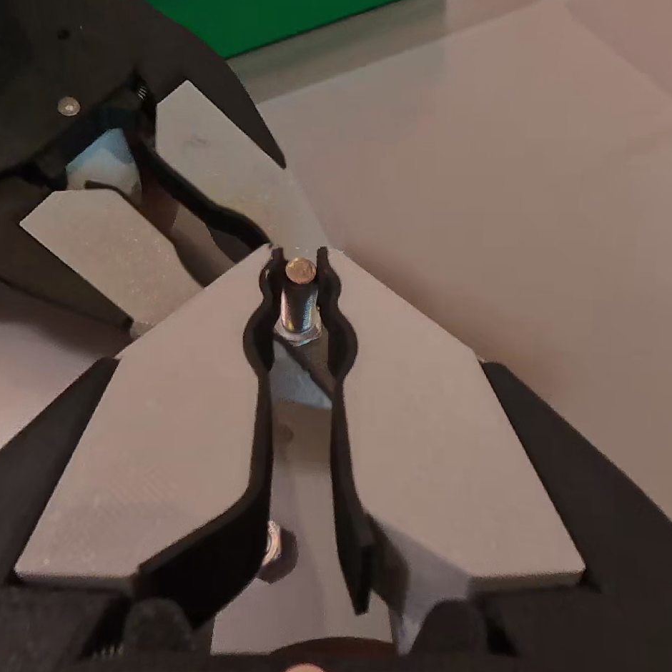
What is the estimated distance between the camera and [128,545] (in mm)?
67

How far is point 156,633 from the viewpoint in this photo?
0.191 feet

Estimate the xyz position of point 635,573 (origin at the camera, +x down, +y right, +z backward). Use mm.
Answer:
(26, 33, -68)

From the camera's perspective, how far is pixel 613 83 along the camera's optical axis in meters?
0.307

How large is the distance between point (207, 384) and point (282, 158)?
4.16 inches

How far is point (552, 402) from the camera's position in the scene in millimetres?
217

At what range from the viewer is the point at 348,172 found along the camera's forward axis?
28.5 cm

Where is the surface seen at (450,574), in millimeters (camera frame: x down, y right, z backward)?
(26, 12, -67)

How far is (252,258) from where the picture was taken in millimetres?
123

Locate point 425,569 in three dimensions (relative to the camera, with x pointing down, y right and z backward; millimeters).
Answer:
(26, 10, -68)

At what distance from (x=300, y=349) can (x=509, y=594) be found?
10.5cm

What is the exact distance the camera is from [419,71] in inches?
12.72

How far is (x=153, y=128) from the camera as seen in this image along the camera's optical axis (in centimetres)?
16.9

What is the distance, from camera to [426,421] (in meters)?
0.086
